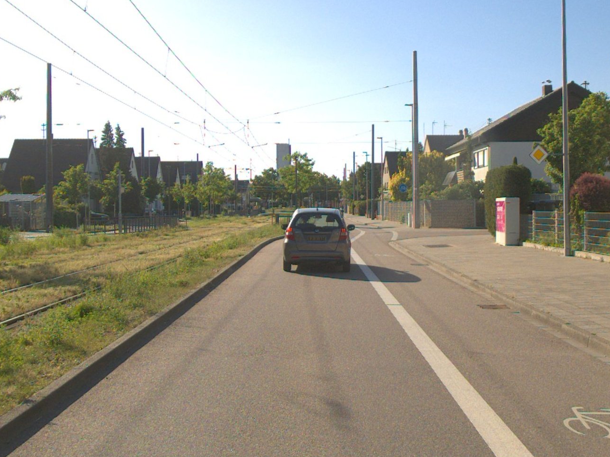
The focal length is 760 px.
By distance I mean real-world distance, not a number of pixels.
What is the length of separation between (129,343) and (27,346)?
1.06 metres

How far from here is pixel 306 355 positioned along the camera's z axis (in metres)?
8.44

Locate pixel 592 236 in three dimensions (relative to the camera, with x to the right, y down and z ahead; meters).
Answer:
(8.14, 0.23, 21.36)

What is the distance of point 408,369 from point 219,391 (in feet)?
6.67

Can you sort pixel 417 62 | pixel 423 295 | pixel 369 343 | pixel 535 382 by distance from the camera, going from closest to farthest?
pixel 535 382 → pixel 369 343 → pixel 423 295 → pixel 417 62

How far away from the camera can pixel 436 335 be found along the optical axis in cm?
976

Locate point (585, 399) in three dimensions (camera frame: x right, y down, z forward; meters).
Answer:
(2.40, 1.39, 6.48)

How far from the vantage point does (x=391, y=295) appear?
14162 millimetres

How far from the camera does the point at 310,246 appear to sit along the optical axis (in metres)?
17.8

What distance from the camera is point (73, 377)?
685 cm

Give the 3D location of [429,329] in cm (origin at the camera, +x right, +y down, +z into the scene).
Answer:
(170, 131, 1036)

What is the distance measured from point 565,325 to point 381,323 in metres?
2.50

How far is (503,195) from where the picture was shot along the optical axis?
28735mm

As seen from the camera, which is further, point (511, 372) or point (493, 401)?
point (511, 372)

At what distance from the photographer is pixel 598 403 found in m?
6.34

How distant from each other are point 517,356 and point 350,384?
2.31 meters

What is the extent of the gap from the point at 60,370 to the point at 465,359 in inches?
162

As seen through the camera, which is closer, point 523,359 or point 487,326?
point 523,359

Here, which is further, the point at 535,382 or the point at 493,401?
the point at 535,382

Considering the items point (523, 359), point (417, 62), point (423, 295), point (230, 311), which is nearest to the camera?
point (523, 359)

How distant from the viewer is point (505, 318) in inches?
441

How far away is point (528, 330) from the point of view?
10130mm

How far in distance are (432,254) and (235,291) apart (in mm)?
10871
